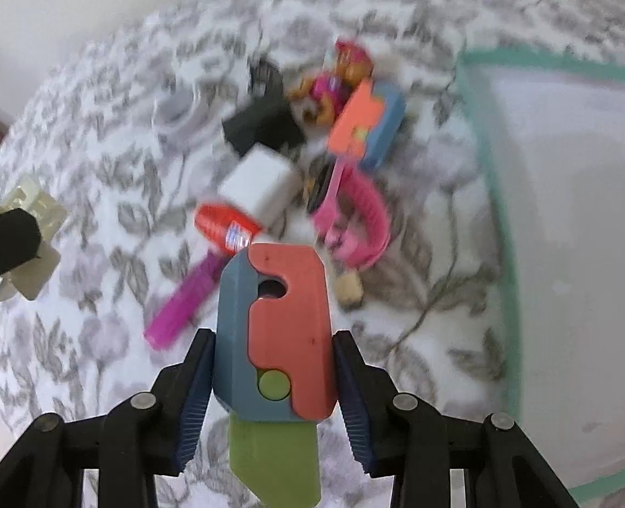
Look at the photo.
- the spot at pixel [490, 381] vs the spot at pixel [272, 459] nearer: The spot at pixel [272, 459].
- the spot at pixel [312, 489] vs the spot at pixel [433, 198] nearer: The spot at pixel [312, 489].
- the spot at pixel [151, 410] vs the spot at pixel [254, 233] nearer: The spot at pixel [151, 410].
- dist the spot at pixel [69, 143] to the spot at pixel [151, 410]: 0.462 metres.
